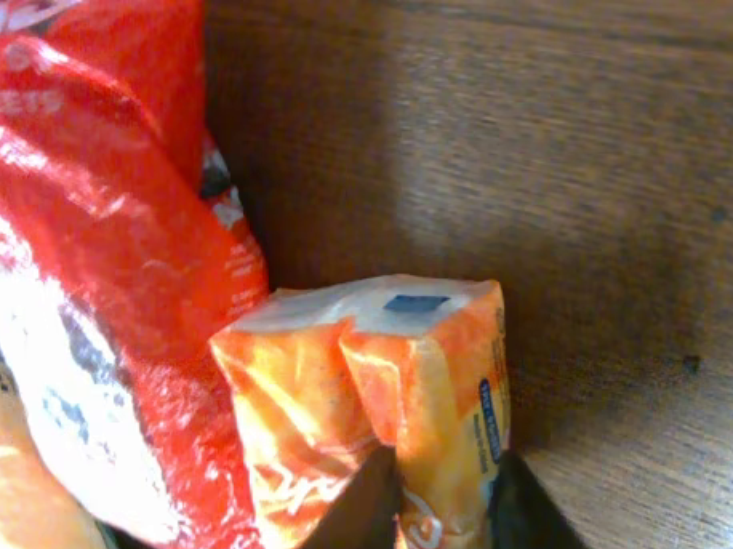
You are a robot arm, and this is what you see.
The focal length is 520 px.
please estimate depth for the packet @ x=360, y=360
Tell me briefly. I'd estimate 3.1 inches.
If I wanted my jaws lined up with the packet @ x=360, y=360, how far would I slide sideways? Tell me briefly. It's 0.5 inches left.
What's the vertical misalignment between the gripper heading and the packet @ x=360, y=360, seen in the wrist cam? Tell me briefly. Moving 1.1 inches up aligns it.
